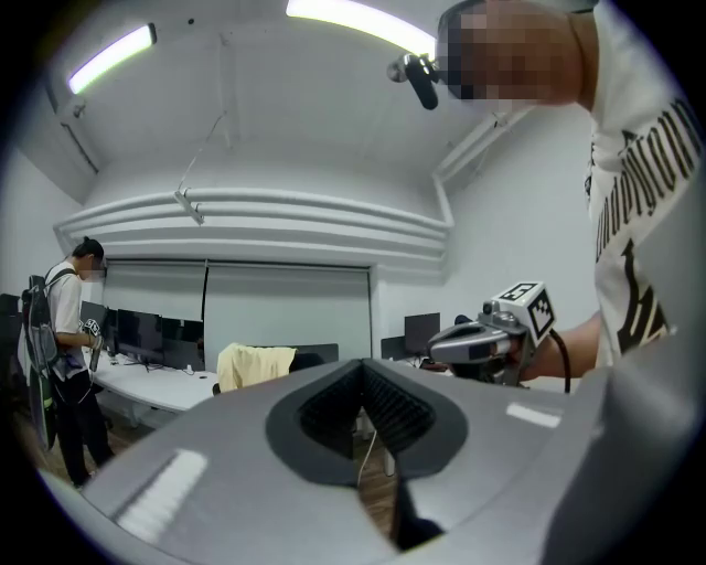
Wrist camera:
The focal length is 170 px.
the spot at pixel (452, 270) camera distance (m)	1.9
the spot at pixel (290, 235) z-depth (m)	1.5
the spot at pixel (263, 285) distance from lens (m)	1.5
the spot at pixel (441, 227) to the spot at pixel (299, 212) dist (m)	1.3
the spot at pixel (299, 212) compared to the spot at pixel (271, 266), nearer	spot at pixel (299, 212)
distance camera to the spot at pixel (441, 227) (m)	1.4
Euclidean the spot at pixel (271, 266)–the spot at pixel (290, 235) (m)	0.4
